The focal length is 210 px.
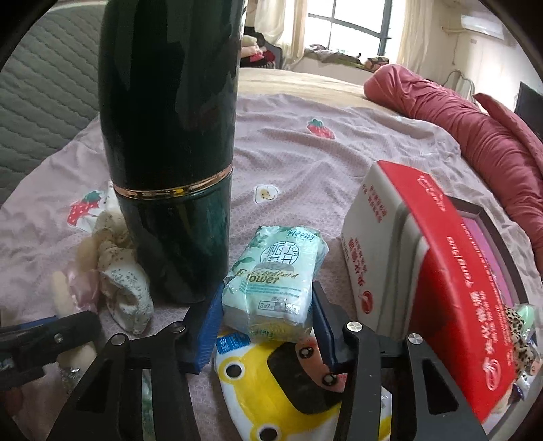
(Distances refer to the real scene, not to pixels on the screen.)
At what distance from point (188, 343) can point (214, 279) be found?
6.6 centimetres

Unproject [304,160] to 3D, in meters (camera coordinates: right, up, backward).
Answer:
(0.051, 0.099, -0.275)

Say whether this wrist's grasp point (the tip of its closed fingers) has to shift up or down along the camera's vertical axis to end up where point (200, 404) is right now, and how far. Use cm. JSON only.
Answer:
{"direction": "down", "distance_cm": 7.0}

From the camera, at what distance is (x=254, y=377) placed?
0.09 metres

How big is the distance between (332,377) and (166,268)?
4.23 inches

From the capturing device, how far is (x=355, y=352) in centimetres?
6.2

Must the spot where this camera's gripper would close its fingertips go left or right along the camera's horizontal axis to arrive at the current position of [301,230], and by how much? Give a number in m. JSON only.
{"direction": "right", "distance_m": 0.021}

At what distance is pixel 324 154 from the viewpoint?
0.957 ft

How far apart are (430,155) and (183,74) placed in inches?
21.04

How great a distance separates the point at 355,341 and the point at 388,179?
0.10 m

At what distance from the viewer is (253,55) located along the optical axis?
4.051 feet

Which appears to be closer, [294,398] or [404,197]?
[294,398]

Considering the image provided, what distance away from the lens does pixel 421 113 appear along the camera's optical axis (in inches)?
24.67

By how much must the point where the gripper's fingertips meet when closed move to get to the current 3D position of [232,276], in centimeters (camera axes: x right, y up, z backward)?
(-2.1, 1.0, 1.1)

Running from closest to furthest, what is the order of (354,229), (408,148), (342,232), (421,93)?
(354,229) < (342,232) < (408,148) < (421,93)

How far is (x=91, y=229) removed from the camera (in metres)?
0.17

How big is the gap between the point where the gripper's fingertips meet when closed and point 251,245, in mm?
31

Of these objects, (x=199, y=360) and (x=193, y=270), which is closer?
(x=199, y=360)

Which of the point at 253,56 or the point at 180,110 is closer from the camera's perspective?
the point at 180,110

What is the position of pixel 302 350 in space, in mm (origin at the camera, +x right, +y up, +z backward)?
(20, -68, -104)

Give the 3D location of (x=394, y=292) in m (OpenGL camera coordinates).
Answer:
(0.069, -0.033, -0.096)

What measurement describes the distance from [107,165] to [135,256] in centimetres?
25.8

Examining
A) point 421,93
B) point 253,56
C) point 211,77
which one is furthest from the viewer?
point 253,56

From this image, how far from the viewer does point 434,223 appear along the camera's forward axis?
0.293ft

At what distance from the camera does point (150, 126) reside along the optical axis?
0.06 meters

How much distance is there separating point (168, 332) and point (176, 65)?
10.1 cm

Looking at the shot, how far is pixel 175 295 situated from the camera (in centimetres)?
12.4
